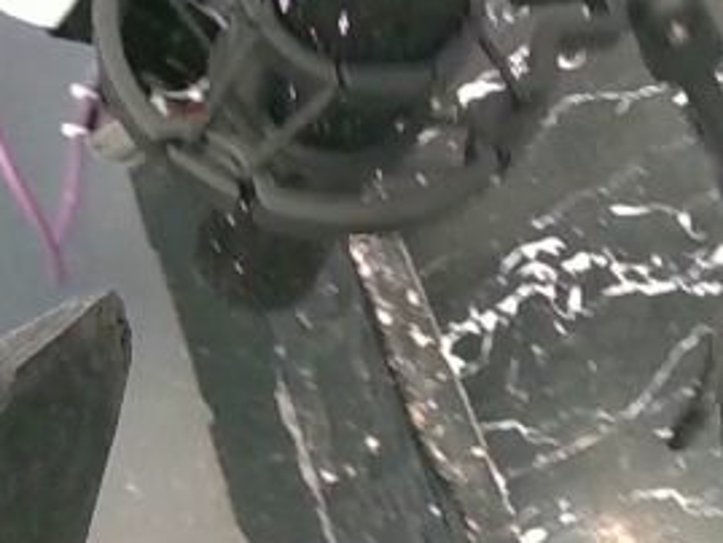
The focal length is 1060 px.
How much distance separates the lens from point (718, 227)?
1.746ft

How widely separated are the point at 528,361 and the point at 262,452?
169 millimetres

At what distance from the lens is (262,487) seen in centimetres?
62.4

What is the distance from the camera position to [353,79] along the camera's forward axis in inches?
7.94

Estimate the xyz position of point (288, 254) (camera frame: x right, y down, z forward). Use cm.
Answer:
(-2.0, -0.5, 30.1)

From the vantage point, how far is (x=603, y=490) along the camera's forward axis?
0.53m

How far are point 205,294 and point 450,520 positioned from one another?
0.21 m

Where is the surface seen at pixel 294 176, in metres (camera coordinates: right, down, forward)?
(-0.013, -0.020, 0.215)

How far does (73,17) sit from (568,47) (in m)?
0.42

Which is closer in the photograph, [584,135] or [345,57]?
[345,57]

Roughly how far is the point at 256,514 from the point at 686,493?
245 mm

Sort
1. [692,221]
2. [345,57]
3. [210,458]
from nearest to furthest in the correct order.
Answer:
[345,57]
[692,221]
[210,458]

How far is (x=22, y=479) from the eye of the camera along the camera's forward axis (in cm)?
11.5

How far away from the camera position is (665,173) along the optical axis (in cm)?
55.2

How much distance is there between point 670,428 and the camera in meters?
0.52

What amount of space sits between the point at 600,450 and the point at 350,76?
1.248ft

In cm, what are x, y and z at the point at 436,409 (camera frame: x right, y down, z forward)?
(4.2, 7.5, 59.2)

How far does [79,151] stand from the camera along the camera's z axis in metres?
0.75

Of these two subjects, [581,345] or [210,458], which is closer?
[581,345]

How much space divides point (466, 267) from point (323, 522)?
0.532ft

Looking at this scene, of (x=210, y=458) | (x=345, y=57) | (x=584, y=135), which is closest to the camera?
(x=345, y=57)

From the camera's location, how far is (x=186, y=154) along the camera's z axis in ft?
0.69
